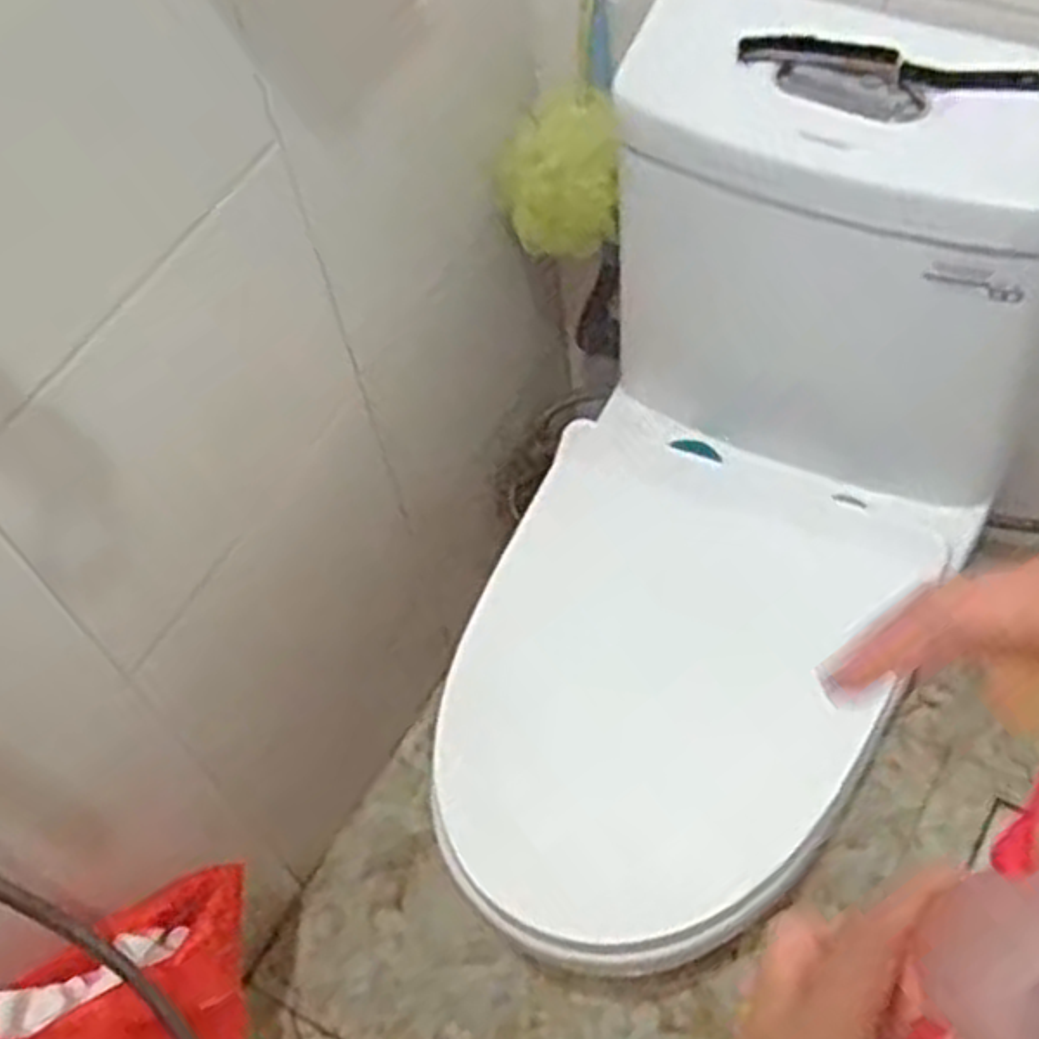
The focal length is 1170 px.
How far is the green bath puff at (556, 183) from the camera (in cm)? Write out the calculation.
Endpoints: (570, 83), (570, 261)
Actual size ~ 16.2 cm
Size in pixels = 261 - 83 = 178 px
Distance from the camera = focal length * actual size / size in pixels = 1170 * 16.2 / 178 = 106.5 cm
